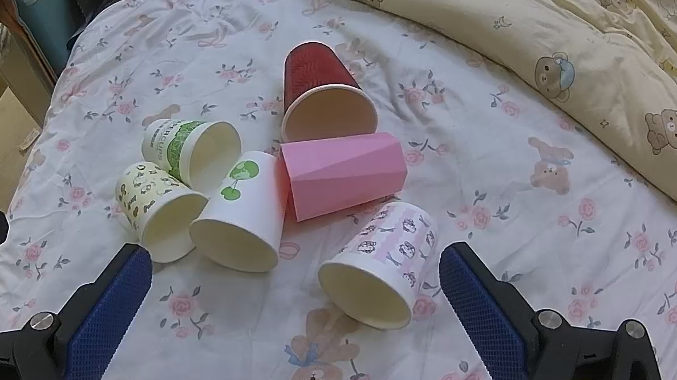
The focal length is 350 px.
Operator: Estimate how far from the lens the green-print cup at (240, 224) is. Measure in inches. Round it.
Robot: Maybe 9 in.
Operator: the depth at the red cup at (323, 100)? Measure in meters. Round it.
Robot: I'd say 0.30 m.
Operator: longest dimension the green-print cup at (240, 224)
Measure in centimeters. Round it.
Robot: Around 10 cm, longest side.
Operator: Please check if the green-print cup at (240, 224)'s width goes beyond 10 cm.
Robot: No
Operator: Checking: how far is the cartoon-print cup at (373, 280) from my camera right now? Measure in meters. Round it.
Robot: That's 0.20 m.
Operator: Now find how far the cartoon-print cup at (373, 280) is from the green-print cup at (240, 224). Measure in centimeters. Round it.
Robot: Close to 10 cm.
